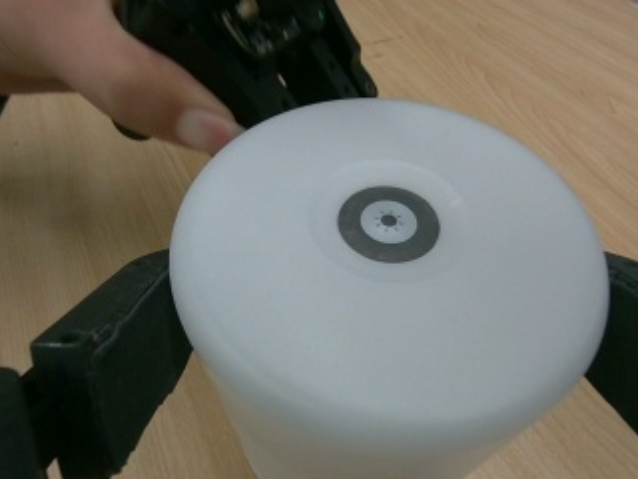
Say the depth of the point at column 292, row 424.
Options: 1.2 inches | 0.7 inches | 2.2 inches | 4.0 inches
2.2 inches
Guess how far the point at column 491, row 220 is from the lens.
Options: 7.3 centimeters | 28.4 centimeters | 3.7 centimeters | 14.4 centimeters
7.3 centimeters
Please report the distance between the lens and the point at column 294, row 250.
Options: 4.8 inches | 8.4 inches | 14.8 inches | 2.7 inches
2.7 inches
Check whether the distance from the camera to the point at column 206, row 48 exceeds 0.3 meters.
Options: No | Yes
No
